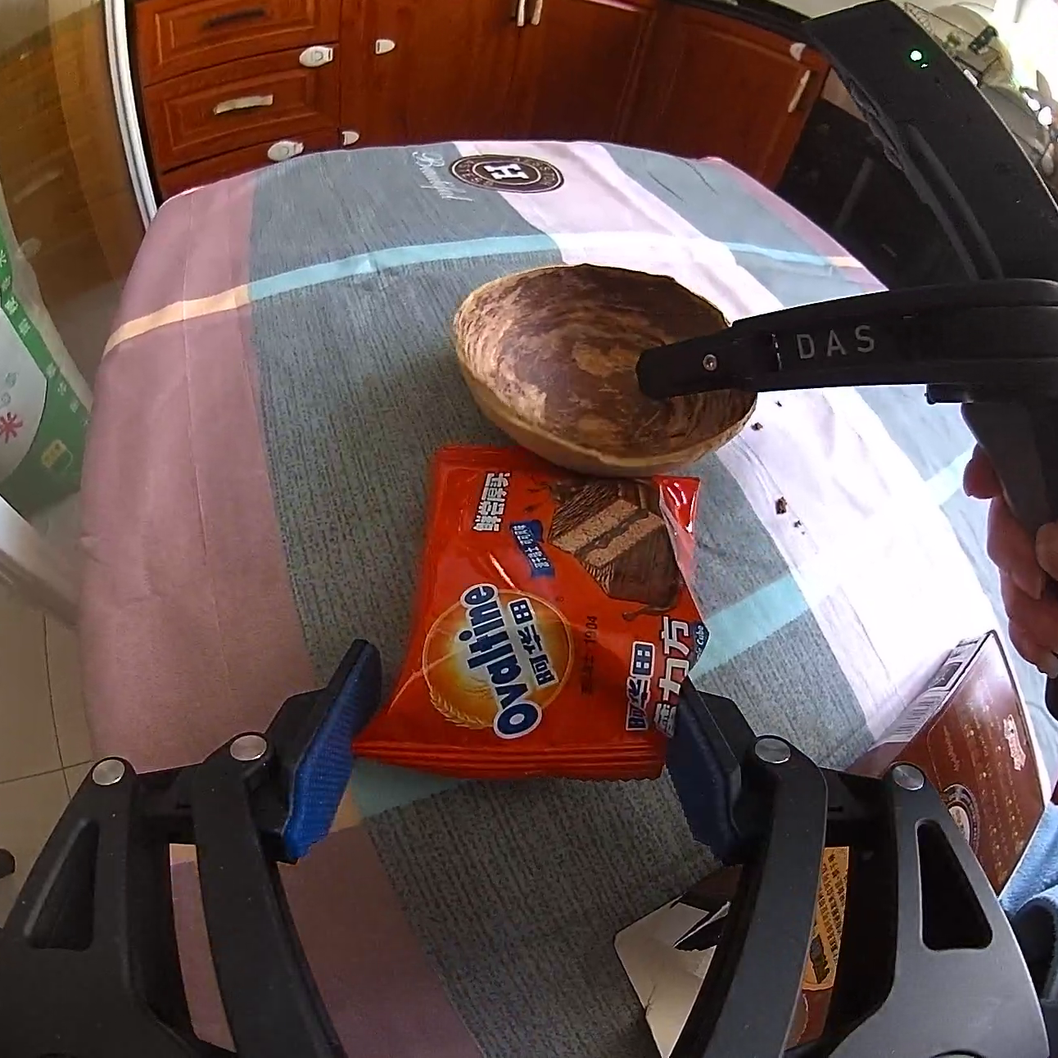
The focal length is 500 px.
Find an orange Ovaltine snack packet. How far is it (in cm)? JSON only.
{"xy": [545, 624], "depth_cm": 10.3}
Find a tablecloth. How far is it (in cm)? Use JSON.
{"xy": [326, 338], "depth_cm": 18.5}
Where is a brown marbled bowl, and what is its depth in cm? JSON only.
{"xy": [579, 377], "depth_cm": 17.8}
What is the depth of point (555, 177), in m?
0.303
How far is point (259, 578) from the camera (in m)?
0.133
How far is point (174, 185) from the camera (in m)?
0.720
